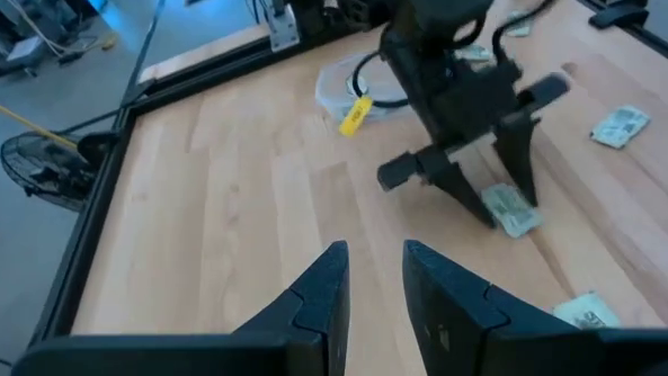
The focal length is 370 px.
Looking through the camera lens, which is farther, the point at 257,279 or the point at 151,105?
the point at 151,105

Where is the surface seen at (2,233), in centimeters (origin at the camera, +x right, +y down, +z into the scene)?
(-193.8, 26.7, 213.6)

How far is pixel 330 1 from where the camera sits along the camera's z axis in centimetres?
60.4

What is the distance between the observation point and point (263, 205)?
17.30 inches

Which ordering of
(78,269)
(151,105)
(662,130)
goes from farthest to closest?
1. (151,105)
2. (78,269)
3. (662,130)

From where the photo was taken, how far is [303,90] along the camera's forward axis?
22.20 inches

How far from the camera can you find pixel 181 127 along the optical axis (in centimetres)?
60.1

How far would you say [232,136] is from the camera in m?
0.544

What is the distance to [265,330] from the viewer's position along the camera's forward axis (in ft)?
0.192

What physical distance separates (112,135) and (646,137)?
71.2cm

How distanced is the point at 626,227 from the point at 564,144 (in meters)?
0.103

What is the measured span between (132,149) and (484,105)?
22.02 inches

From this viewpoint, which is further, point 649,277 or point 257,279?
point 257,279

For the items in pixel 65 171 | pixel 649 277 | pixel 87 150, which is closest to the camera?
pixel 649 277

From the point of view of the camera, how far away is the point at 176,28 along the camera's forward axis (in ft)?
11.270

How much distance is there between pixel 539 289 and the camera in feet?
0.951

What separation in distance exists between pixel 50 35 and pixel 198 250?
4.835 m

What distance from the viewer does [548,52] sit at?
45.6 cm

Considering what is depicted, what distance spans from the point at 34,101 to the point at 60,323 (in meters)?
3.896

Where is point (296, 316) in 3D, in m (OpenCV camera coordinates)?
(-0.006, 0.022, 0.063)

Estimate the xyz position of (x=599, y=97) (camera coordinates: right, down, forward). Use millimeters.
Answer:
(289, -99, 389)

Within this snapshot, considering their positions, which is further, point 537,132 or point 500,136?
point 537,132

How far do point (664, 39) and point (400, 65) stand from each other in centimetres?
33.7
